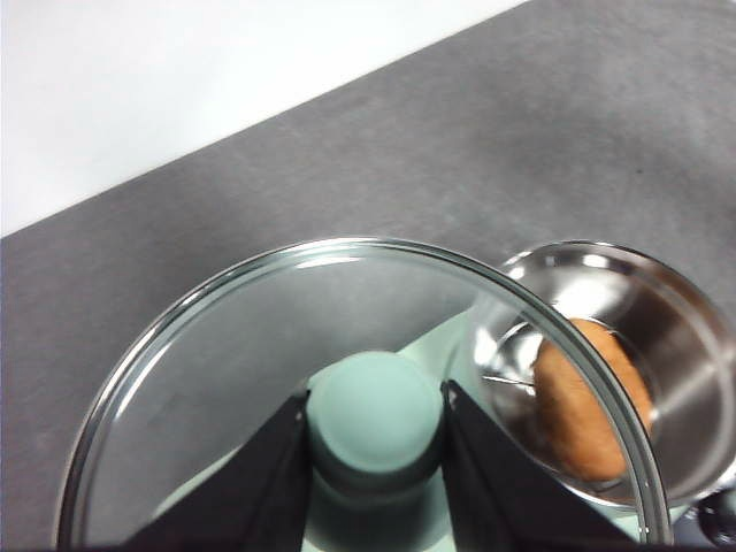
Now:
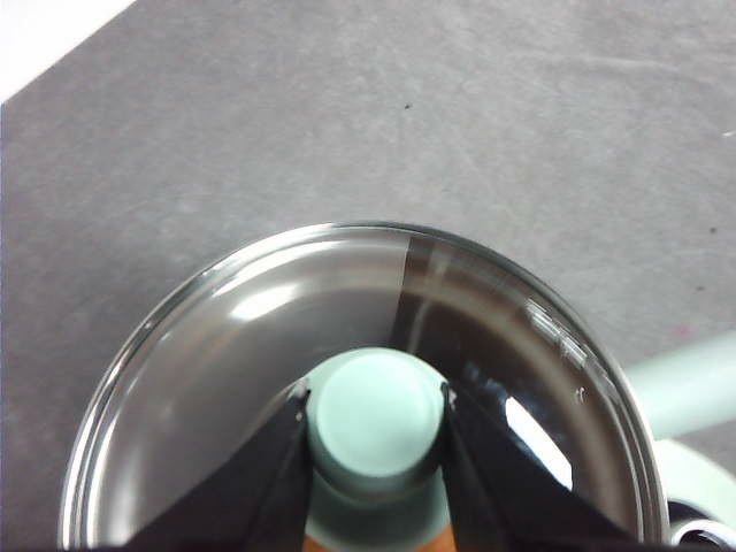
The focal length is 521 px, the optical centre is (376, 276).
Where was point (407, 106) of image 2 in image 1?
[638, 171]
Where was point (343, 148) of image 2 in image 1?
[580, 185]
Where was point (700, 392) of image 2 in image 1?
out of view
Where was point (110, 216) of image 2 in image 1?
[413, 177]
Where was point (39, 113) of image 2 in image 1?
[380, 92]
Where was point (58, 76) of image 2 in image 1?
[396, 70]
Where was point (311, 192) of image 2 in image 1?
[548, 207]
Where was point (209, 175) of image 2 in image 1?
[482, 172]
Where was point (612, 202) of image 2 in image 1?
out of view
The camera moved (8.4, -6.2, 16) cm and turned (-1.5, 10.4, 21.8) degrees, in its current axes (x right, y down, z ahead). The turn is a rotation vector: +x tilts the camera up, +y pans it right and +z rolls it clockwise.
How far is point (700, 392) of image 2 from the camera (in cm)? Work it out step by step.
In image 1: out of view, so can't triangulate
Depth ≈ 18.8 cm
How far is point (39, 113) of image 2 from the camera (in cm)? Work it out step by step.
In image 1: (380, 92)
Lens distortion: small
Corrected for the turn = (380, 92) rotated by (1.5, -10.4, -21.8) degrees = (212, 102)
Shift in x = 212 - 39 = 173 px
Pixels from centre = 212 - 376 = -164 px
Depth = (focal length * move right - pixels from centre * move ahead) / shift = (521 * 8.4 - (-164) * 16) / 173 = (4376.4 - (-2624)) / 173 = 7000.4 / 173 = 40.5 cm
